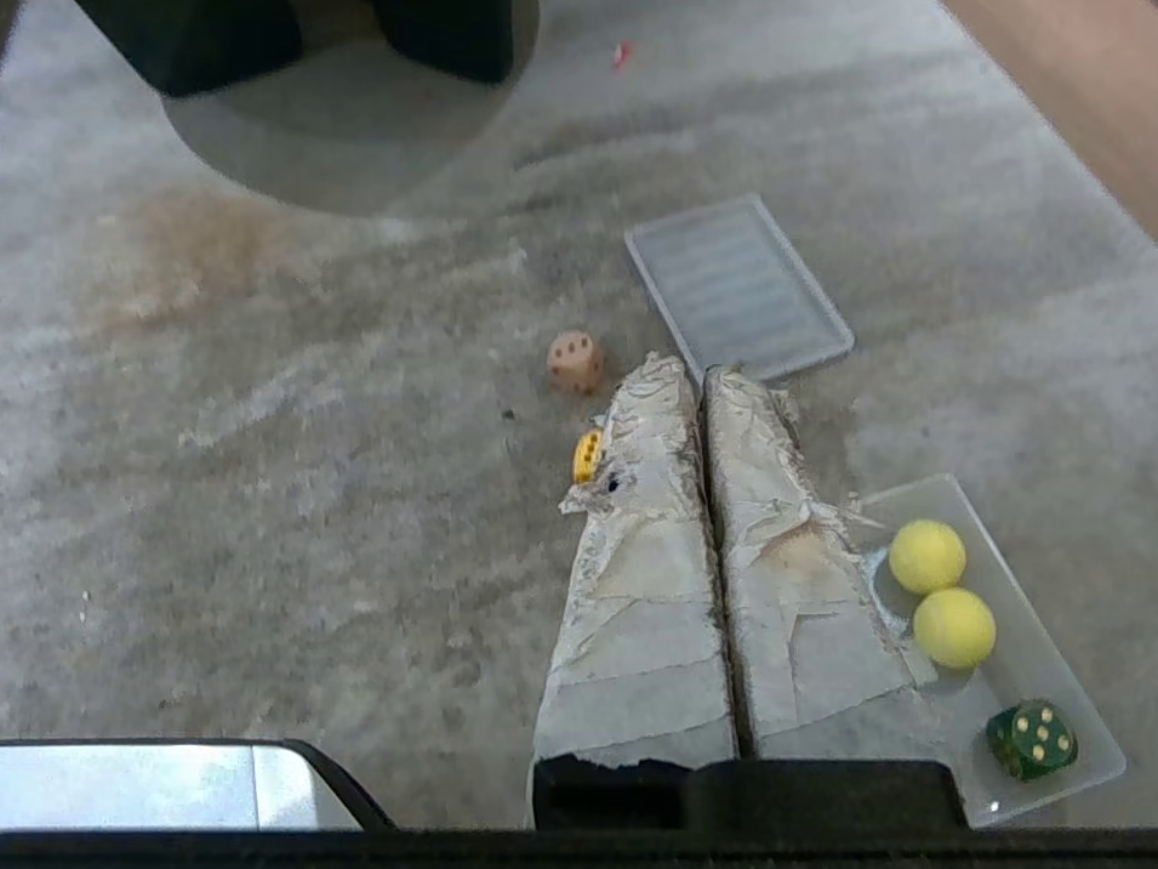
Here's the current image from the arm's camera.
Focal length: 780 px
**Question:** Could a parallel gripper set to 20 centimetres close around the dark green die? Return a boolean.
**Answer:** true

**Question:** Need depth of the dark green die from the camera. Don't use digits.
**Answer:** sixty-one centimetres

